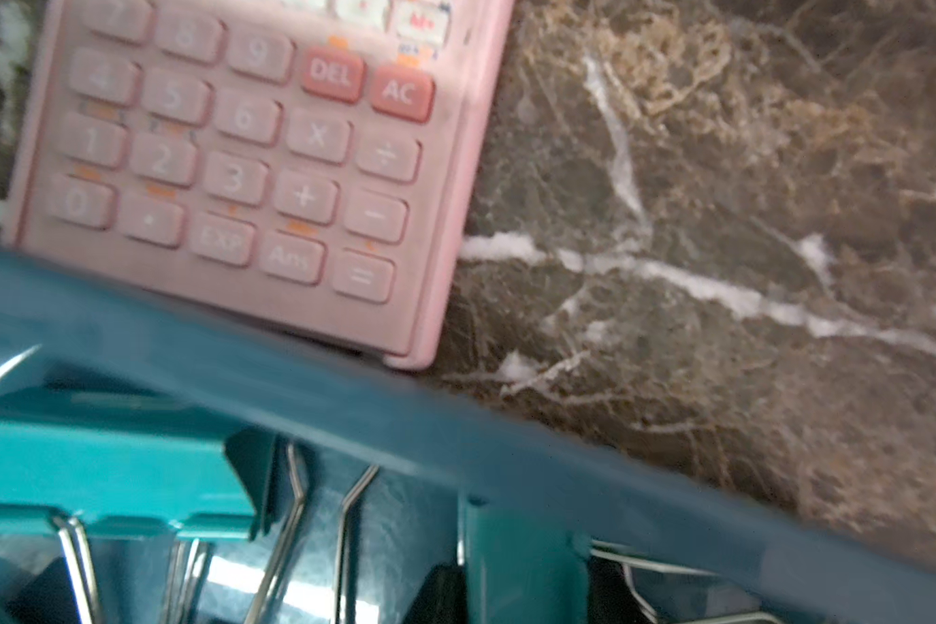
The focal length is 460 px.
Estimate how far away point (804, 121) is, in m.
0.102
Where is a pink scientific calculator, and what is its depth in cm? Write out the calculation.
Location: (265, 74)
Edge pixels: (39, 49), (480, 147)
Span in the image = sqrt((480 - 39)**2 + (147 - 49)**2) = 452 px
Physical span ~ 8.1 cm
Distance from the camera = focal length * physical span / span in the image = 460 * 8.1 / 452 = 8.2 cm
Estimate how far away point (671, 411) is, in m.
0.103
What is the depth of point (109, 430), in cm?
8.1
